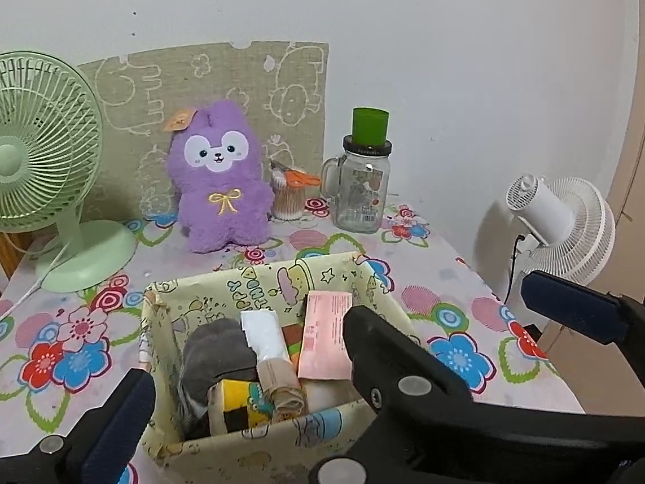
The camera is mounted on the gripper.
Question: How much distance lies between the pink packet at (324, 358) and the purple plush toy at (214, 157), point to point, in inches? A rough figure will do.
Answer: 13

Question: Could you tell me the width of the purple plush toy, in inches? A rough figure will do.
Answer: 5

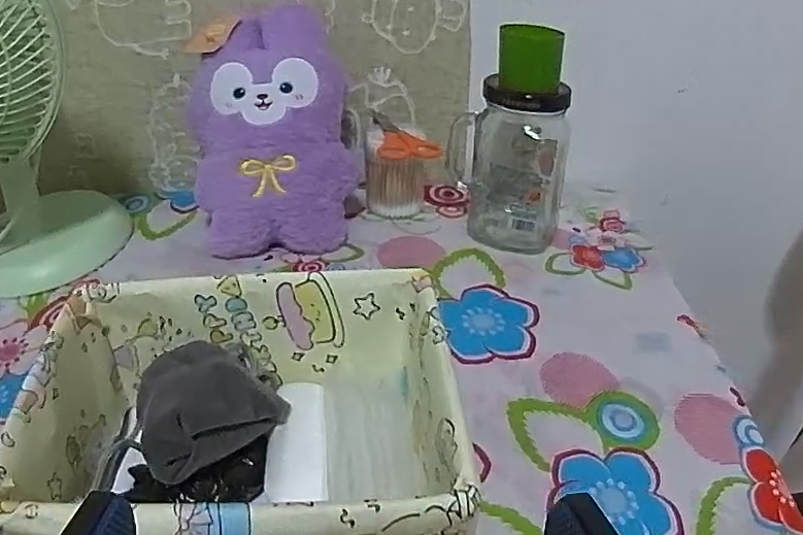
Question: How much distance lies between the purple plush bunny at (277, 174) and the fabric bin at (357, 332), point to point, in inches? A rough figure will do.
Answer: 8

Question: Could you tell me the width of the purple plush bunny, in inches? A rough figure will do.
Answer: 5

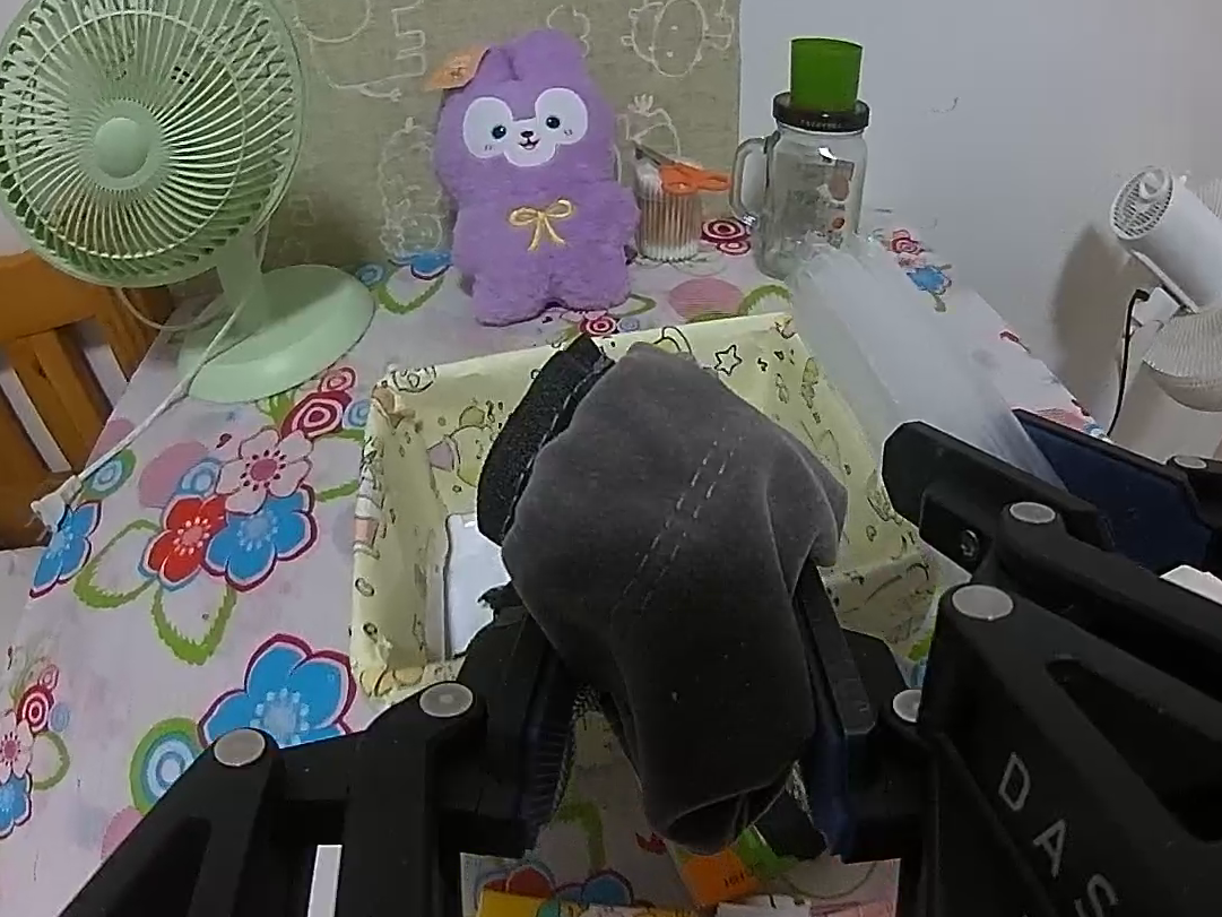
Question: How much distance lies between the green desk fan at (143, 102) and the purple plush bunny at (526, 143), point to point, in inches? A rough figure will do.
Answer: 10

